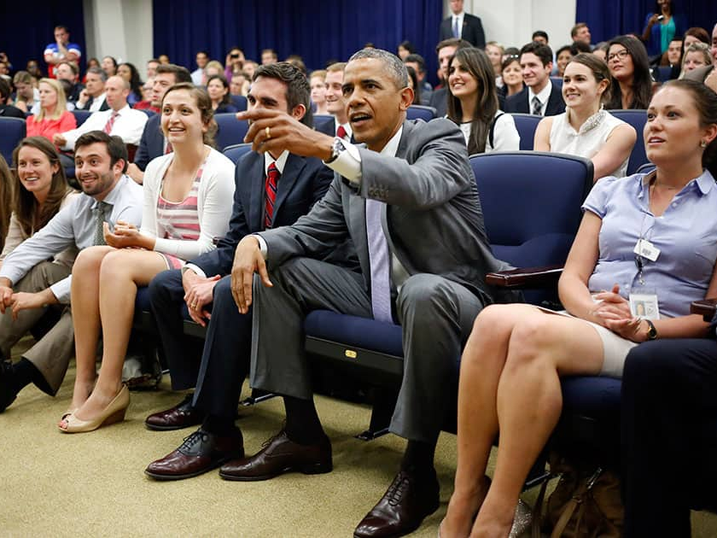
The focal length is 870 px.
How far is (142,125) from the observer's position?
576 cm

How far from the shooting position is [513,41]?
9.04 m

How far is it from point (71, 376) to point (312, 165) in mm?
1445

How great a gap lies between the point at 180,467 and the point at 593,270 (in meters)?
1.23

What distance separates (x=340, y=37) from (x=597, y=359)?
10.1 metres

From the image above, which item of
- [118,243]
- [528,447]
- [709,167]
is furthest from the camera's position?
[118,243]

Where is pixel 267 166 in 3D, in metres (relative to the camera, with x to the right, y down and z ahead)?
(-0.29, -0.33, 2.79)

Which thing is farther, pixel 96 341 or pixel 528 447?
pixel 96 341

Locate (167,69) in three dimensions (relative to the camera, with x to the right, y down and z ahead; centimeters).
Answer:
(-111, -115, 505)

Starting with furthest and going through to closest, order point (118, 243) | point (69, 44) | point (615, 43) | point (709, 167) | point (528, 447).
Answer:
point (69, 44) > point (615, 43) > point (118, 243) > point (709, 167) > point (528, 447)

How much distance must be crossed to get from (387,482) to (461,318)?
583mm

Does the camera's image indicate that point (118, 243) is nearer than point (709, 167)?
No

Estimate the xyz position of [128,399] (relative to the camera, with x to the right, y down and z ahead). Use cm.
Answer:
(-76, 43, 289)

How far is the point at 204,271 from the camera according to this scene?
2777 mm

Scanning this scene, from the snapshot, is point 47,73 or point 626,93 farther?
point 47,73

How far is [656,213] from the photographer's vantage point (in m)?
2.08

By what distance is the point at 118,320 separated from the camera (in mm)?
2859

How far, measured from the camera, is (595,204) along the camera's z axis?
219cm

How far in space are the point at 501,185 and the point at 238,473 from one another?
111cm

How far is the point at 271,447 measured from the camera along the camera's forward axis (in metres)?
2.41

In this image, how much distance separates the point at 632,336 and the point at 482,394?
34cm

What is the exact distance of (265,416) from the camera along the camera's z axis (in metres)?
2.92

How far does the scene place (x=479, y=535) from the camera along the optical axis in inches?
70.8
